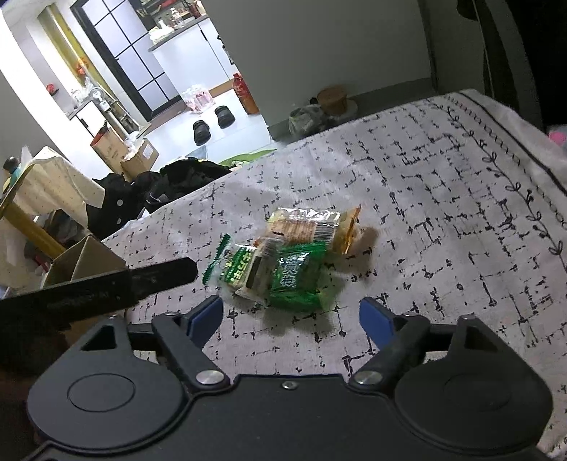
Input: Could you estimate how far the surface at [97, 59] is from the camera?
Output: ~200.9 centimeters
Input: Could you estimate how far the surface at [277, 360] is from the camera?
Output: ~20.9 centimeters
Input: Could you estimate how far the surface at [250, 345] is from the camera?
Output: ~22.8 centimeters
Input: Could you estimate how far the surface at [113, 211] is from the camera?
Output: ~126.8 centimeters
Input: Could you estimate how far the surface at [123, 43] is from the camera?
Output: ~199.2 centimeters
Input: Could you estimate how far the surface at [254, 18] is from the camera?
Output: ~87.4 centimeters
